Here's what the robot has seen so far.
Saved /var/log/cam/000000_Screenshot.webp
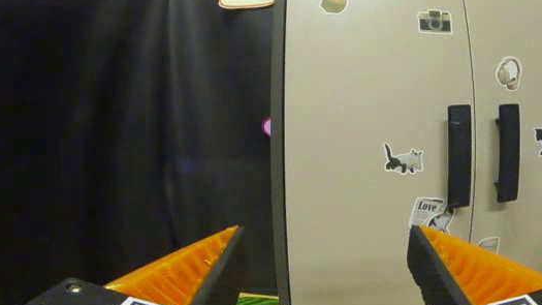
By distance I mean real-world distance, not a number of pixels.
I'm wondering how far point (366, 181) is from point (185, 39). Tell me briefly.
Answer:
About 65.6 cm, straight-line.
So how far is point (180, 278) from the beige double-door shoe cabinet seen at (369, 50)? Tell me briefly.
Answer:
I get 35.0 cm.
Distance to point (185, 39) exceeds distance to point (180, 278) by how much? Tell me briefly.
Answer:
About 69.2 cm.
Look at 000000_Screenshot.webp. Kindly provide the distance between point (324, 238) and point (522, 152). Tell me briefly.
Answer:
Just about 29.1 cm.
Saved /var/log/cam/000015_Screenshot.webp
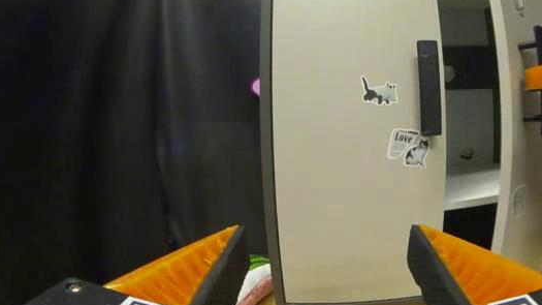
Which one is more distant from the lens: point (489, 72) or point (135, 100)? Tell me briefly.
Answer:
Farther: point (135, 100)
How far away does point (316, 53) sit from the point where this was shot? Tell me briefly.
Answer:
Depth: 41.3 cm.
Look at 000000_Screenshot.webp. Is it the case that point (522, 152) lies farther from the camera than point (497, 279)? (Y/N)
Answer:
Y
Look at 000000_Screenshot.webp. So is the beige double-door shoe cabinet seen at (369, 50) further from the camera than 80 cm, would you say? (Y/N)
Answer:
N
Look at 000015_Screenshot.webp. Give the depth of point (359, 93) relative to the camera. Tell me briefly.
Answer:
That's 41.6 cm.
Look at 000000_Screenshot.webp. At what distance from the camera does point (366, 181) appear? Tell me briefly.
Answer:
It's 38.5 cm away.
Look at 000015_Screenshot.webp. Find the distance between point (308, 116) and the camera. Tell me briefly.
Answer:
43.0 cm.
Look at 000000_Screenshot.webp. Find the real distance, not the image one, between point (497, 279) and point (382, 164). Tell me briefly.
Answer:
Close to 29.9 cm.
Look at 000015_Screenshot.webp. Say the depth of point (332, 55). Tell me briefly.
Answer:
About 41.0 cm from the camera.
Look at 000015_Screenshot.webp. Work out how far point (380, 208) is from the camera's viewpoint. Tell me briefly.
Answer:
Somewhere near 44.4 cm.
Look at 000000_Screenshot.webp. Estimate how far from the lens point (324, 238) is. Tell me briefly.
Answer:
40.4 cm.
